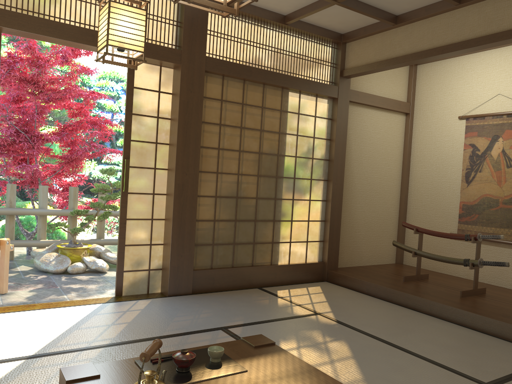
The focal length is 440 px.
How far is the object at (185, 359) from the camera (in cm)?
187.7
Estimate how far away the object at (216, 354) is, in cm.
199.7
